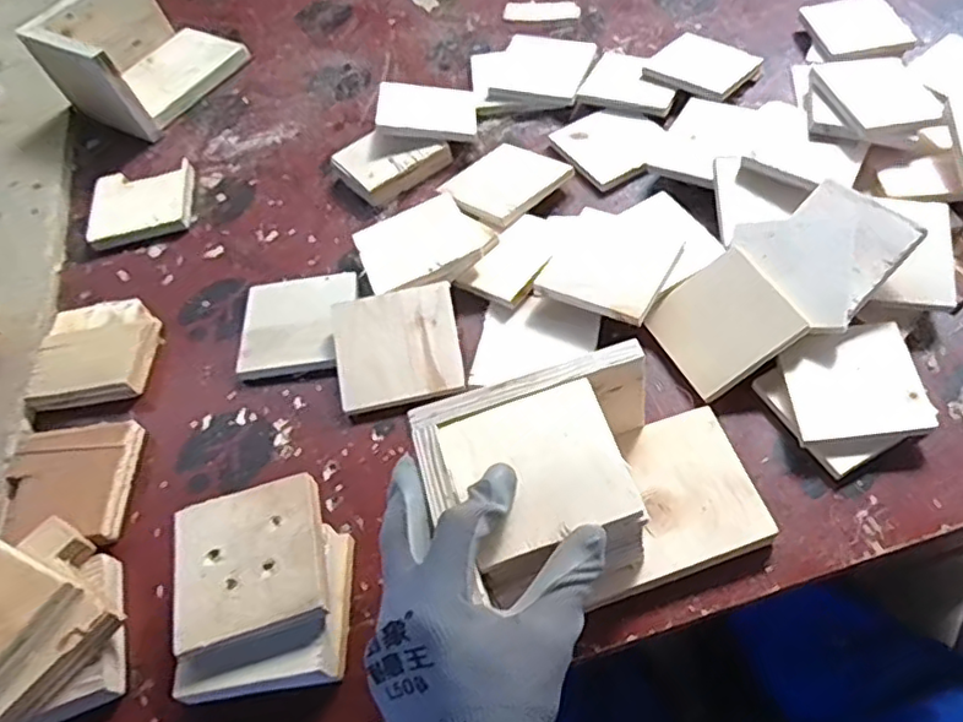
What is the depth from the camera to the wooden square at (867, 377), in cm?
48.8
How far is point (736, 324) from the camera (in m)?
0.513
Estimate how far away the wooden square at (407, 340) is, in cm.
52.9
